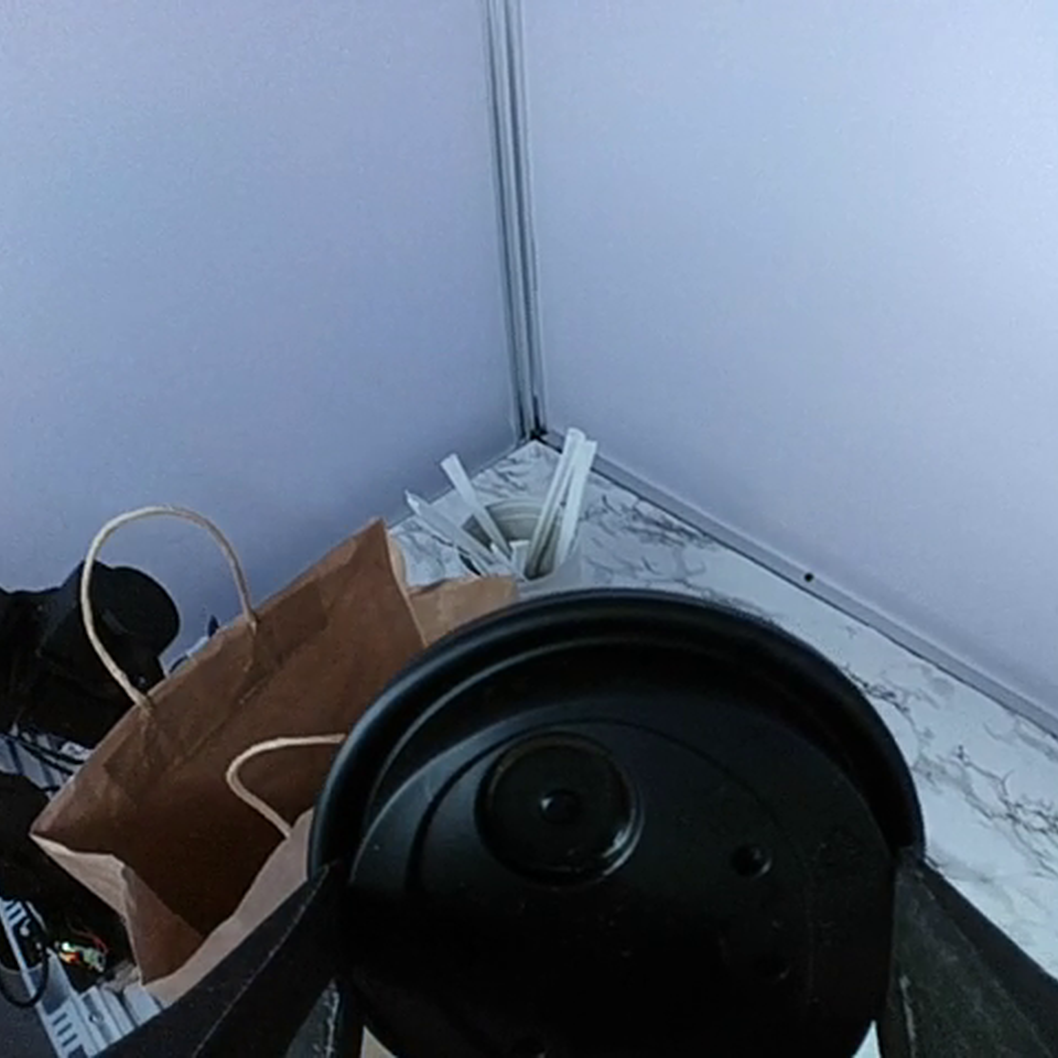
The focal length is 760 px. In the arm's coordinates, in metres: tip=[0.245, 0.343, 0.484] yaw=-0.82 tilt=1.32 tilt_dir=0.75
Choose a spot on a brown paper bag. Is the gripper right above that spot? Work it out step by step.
Brown paper bag: at (148, 827)
Where the gripper would land: (621, 908)
Error right in the picture ≈ -0.236 m
Error up in the picture ≈ 0.105 m
Picture right, in the arm's axes = (cos(yaw), sin(yaw)) = (cos(-0.82), sin(-0.82)) = (0.682, -0.731)
Picture up, in the arm's axes = (-sin(yaw), cos(yaw)) = (0.731, 0.682)
Move = error right × picture right + error up × picture up = -0.236 × (0.682, -0.731) + 0.105 × (0.731, 0.682) = (-0.084, 0.244) m
Goal = tip + move = (0.245, 0.343) + (-0.084, 0.244) = (0.161, 0.587) m
Distance to move = √((-0.084)² + 0.244²) = 0.258 m
Lined up (within 0.02 m)? 0.258 ≥ 0.02, so no
